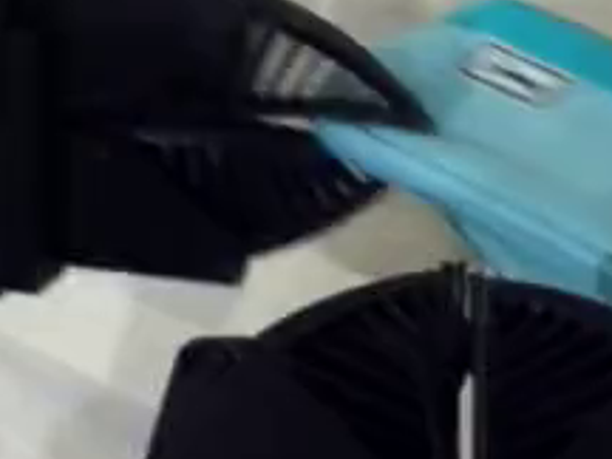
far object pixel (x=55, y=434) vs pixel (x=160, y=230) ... Pixel (x=55, y=434).
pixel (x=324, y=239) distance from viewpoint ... 42.3cm.
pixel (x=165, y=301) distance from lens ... 48.5cm.
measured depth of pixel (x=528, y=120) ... 29.8cm.
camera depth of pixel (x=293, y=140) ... 29.7cm.
